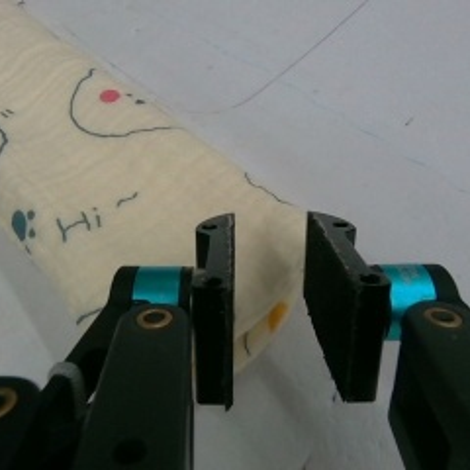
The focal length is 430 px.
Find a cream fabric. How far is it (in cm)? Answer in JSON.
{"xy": [98, 183], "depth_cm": 13.8}
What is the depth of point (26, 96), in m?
0.166
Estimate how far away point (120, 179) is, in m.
0.138
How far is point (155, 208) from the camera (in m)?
0.130
